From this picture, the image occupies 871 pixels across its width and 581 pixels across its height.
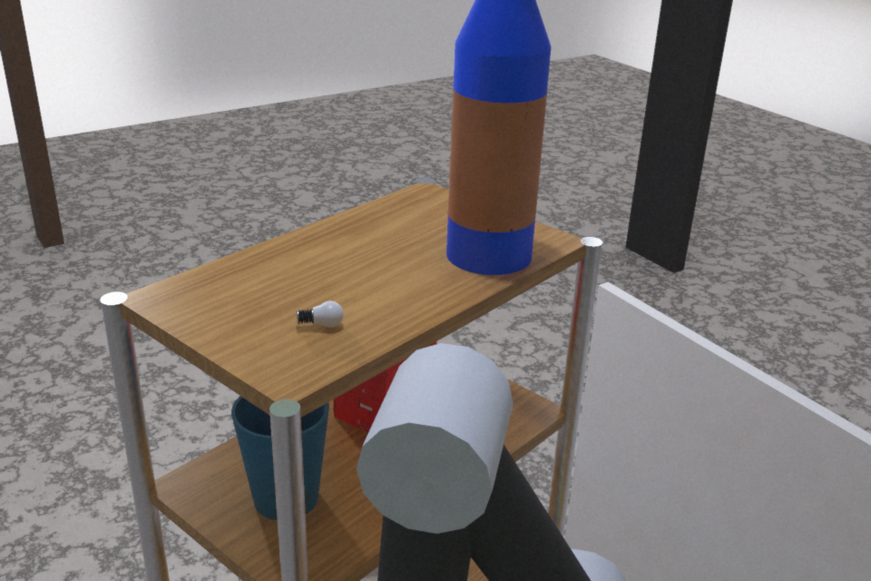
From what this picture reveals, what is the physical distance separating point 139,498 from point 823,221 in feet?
13.18

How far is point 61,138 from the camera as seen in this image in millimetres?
4865

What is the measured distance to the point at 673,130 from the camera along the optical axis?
3.50m

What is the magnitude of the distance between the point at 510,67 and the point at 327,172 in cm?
393.9

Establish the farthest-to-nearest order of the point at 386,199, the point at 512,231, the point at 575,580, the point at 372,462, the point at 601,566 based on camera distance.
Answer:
the point at 386,199
the point at 512,231
the point at 601,566
the point at 575,580
the point at 372,462

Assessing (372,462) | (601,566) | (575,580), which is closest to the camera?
(372,462)

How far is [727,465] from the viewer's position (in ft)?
4.20

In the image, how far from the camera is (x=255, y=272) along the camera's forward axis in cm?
76.1

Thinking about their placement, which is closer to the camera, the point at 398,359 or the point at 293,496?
the point at 293,496

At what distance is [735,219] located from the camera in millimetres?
4196

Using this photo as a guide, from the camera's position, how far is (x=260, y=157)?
4.71 meters

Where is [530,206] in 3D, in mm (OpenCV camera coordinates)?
(79, -70, 756)

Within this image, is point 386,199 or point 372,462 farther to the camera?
point 386,199

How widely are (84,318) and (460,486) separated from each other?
3.10 metres

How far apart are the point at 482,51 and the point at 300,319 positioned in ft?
0.80

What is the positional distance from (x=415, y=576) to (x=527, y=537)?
6.0 centimetres

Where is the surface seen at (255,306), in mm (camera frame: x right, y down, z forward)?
(-142, 12, 712)

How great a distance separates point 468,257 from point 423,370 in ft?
1.14

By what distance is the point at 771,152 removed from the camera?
5.04 metres

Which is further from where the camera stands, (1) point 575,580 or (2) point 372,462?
(1) point 575,580

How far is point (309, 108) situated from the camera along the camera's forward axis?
5467mm

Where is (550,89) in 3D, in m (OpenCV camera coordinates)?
(0.760, -1.331, 5.996)

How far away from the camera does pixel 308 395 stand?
1.999ft
